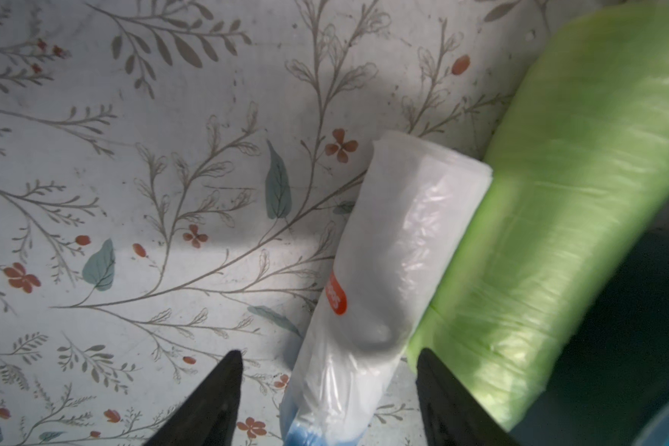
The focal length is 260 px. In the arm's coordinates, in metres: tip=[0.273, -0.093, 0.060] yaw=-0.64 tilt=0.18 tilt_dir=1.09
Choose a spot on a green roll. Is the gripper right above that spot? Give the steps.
Green roll: at (554, 227)
Going straight down, the gripper lands at: (328, 356)
Offset right in the picture ≈ 0.068 m
Offset up in the picture ≈ 0.051 m
Picture right, in the arm's axes = (cos(yaw), sin(yaw)) = (cos(-0.64), sin(-0.64)) = (0.802, -0.597)
Picture up, in the arm's axes = (-sin(yaw), cos(yaw)) = (0.597, 0.802)
Move = offset right × picture right + offset up × picture up = 0.068 × (0.802, -0.597) + 0.051 × (0.597, 0.802) = (0.085, 0.000) m
New position = tip + move = (0.273, -0.093) + (0.085, 0.000) = (0.358, -0.093) m
Distance to move = √(0.085² + 0.000²) = 0.085 m
Lined up (within 0.02 m)? 0.085 ≥ 0.02, so no
